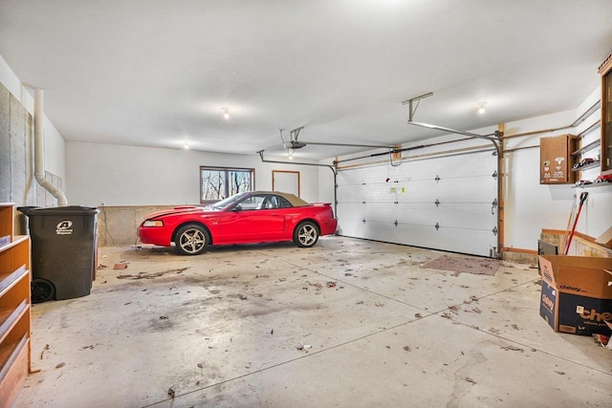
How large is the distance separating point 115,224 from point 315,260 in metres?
5.14

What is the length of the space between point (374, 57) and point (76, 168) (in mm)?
7153

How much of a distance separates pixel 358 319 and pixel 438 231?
14.8ft

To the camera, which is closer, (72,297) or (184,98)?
(72,297)

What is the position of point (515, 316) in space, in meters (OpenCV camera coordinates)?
(1.92, 1.03, 2.71)

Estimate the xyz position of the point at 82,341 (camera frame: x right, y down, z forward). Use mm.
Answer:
(-1661, 1025, 2209)

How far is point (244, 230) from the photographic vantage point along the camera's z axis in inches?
238

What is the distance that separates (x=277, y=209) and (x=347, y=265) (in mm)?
2242

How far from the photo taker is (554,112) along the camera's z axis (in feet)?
15.5

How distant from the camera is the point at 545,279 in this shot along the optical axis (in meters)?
2.70

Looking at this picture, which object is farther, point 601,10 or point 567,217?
point 567,217

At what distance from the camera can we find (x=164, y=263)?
499 cm

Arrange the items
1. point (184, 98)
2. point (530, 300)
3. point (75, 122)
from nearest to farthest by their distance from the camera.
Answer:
point (530, 300) < point (184, 98) < point (75, 122)

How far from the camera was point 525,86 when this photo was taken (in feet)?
11.9

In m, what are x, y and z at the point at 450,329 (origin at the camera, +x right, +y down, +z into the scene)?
(1.19, 1.03, 2.43)

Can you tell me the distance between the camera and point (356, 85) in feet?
11.7

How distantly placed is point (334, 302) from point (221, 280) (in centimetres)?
164

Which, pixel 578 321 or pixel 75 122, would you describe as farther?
pixel 75 122

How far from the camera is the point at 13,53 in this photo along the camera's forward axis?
9.00 ft

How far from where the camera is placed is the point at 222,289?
354 centimetres

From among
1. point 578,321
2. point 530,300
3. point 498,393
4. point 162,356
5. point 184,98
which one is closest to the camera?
point 498,393

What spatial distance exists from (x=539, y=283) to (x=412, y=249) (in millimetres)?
2703

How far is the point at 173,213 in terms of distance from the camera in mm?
5566
